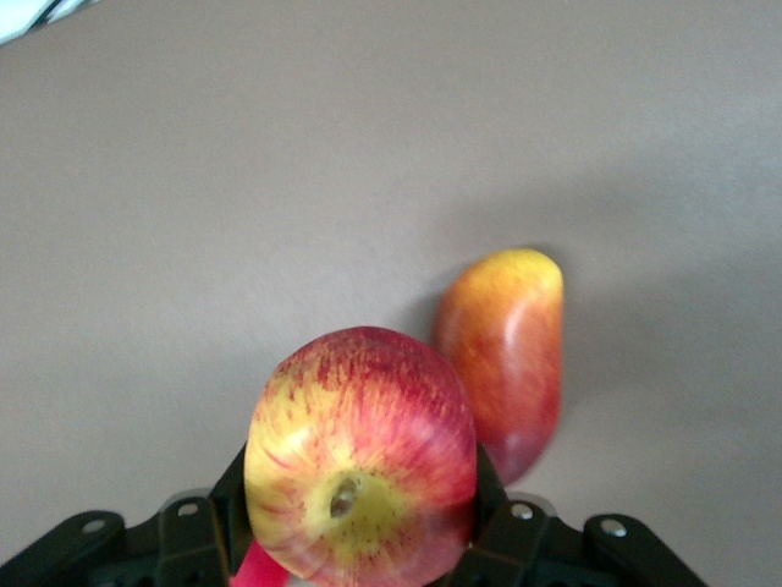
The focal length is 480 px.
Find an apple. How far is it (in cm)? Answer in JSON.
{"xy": [359, 455], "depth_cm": 11.0}
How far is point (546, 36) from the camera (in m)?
0.242
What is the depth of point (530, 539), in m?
0.102
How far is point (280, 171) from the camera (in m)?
0.270
